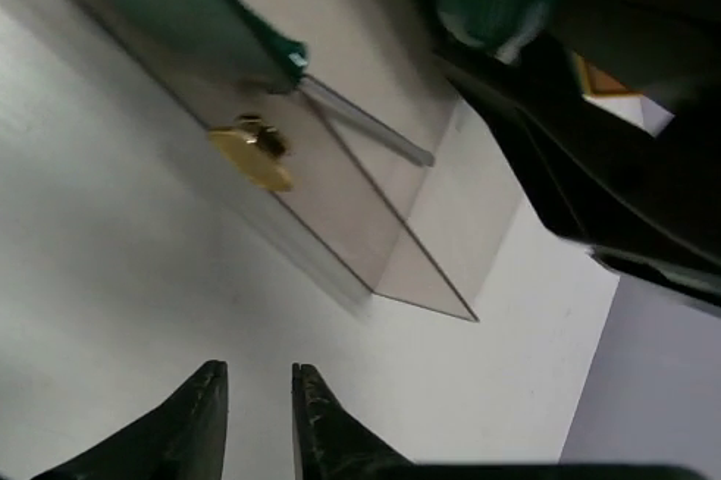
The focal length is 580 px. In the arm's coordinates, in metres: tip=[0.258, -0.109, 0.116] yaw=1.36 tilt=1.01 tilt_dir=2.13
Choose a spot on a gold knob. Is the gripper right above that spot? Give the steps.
Gold knob: pixel (253, 144)
Going straight down, the gripper lands at: (57, 308)
Gap right in the picture ≈ 0.060 m
Gap up in the picture ≈ 0.060 m
Picture right, in the arm's axes = (cos(yaw), sin(yaw)) = (cos(1.36), sin(1.36)) = (0.209, 0.978)
Picture up, in the arm's axes = (-sin(yaw), cos(yaw)) = (-0.978, 0.209)
Move = gap right × picture right + gap up × picture up = 0.060 × (0.209, 0.978) + 0.060 × (-0.978, 0.209) = (-0.046, 0.071) m
Target = tip + move = (0.258, -0.109) + (-0.046, 0.071) = (0.212, -0.038) m
Length of the move = √((-0.046)² + 0.071²) = 0.085 m
Lined up (within 0.02 m)? 0.085 ≥ 0.02, so no
